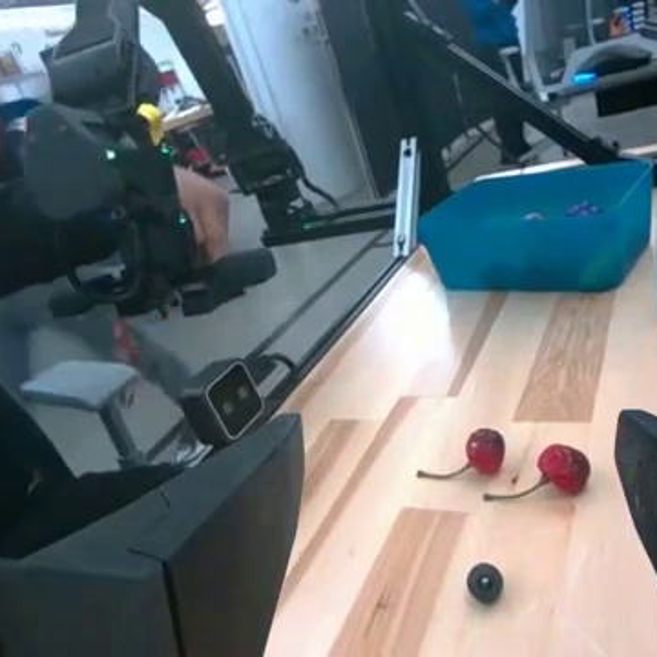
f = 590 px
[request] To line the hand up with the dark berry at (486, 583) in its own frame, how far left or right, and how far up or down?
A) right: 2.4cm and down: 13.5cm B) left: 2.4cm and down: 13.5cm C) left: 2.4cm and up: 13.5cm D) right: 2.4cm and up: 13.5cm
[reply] A
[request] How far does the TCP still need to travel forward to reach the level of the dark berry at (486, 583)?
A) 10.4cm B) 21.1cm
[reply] A
